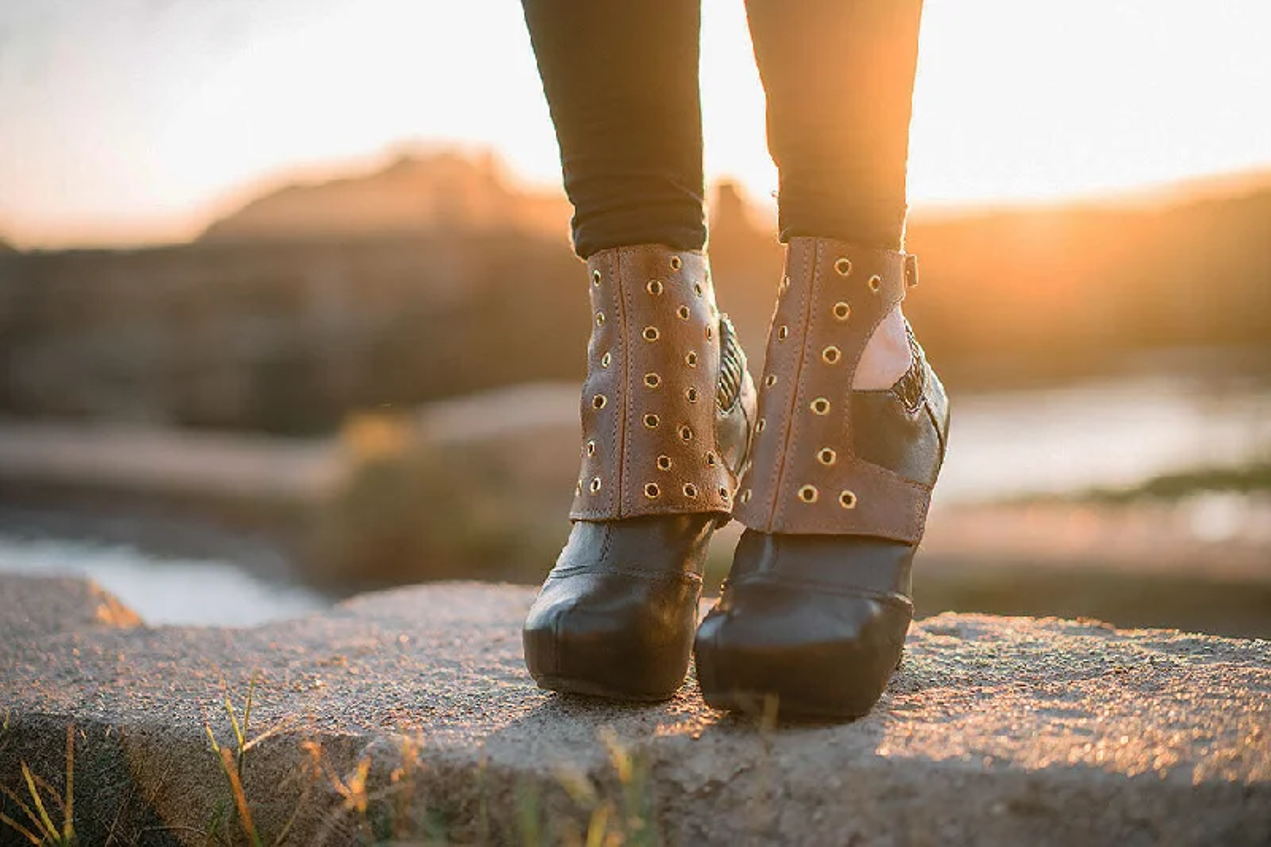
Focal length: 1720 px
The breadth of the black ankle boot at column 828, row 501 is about 87 mm.
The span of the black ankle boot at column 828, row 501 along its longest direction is 225 mm.
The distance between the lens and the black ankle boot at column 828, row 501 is 814 mm.
